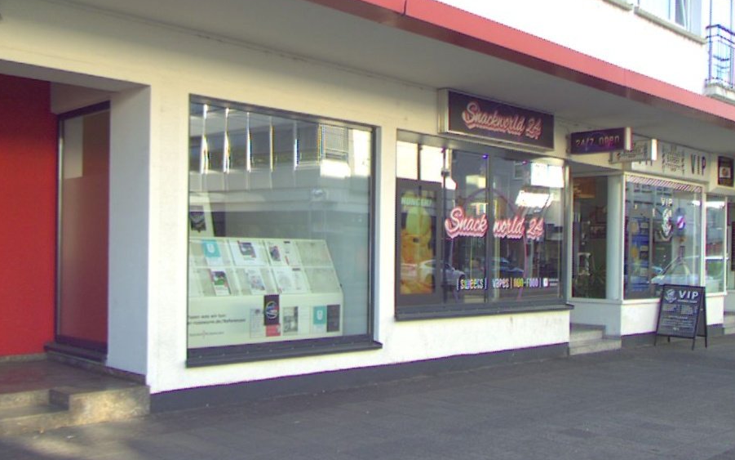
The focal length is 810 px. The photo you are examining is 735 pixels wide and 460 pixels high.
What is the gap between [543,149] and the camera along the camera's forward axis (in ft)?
38.8

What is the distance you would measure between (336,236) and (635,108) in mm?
4889

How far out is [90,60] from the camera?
650 cm

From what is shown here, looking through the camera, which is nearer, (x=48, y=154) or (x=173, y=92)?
(x=173, y=92)

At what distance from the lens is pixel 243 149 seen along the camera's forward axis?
10.9m

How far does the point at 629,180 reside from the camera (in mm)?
13650

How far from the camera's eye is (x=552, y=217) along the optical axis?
12.0 metres

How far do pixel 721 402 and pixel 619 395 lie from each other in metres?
1.00

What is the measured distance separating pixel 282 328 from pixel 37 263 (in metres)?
2.67

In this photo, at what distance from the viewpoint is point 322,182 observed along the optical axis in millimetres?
9894

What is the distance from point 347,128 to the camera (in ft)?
31.6

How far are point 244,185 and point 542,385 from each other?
4.50 metres

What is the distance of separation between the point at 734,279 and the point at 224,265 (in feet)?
45.4

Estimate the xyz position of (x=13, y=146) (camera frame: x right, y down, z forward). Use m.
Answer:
(-3.61, -0.83, 7.91)

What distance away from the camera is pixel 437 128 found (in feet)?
32.6

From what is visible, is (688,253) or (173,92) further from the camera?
(688,253)

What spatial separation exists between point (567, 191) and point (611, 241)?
1.08 meters

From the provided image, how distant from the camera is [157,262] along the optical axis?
695cm

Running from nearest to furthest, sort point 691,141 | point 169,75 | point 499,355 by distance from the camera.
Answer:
point 169,75 → point 499,355 → point 691,141

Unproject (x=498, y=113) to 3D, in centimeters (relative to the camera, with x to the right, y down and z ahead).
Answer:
(162, -141, 1063)

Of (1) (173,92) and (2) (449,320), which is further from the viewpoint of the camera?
(2) (449,320)

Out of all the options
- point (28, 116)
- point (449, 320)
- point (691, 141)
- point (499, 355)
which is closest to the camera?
point (28, 116)

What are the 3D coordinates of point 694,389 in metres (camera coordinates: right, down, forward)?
(3.60, 1.72, 9.57)
